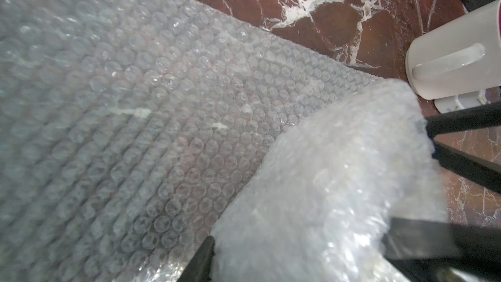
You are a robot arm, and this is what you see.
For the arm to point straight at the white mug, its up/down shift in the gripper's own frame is 7 centimeters up.
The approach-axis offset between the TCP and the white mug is 14 centimeters.
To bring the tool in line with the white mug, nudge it right.
